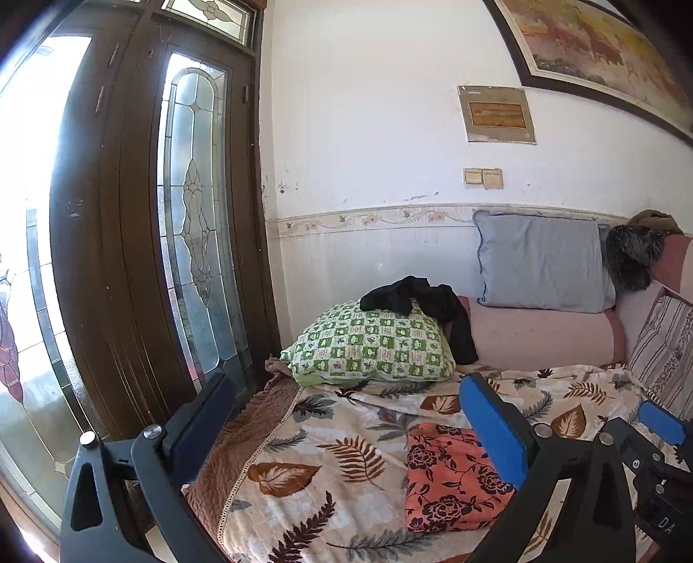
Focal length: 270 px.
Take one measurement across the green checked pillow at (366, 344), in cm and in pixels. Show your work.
Physical size ≈ 22.0 cm
Edges: (366, 311), (368, 379)
Size in the image = √((368 − 366)² + (379 − 311)²) = 68 px
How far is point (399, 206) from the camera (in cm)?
108.3
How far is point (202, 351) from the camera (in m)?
0.948
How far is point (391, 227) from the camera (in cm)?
112.0
